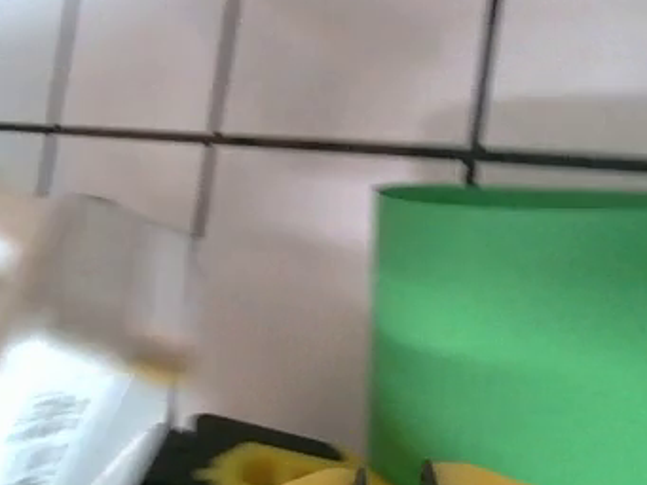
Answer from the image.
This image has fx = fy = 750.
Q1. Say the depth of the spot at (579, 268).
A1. About 6.0in

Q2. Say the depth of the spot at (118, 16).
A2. About 11.6in

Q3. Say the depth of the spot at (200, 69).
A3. About 10.3in

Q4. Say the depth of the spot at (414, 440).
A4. About 7.0in

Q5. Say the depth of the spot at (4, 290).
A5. About 4.2in

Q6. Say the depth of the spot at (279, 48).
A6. About 9.3in

